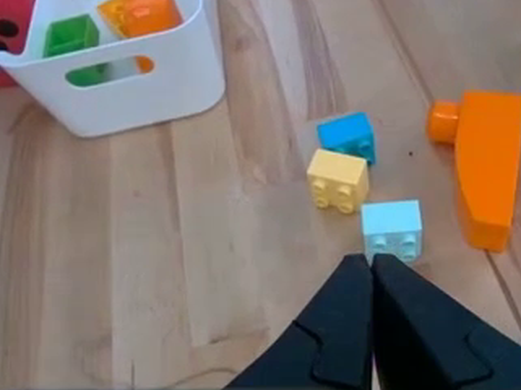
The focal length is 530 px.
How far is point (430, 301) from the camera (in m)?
0.082
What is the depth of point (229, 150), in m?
0.370
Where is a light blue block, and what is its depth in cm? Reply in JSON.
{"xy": [391, 226], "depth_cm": 28.6}
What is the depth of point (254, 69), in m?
0.413
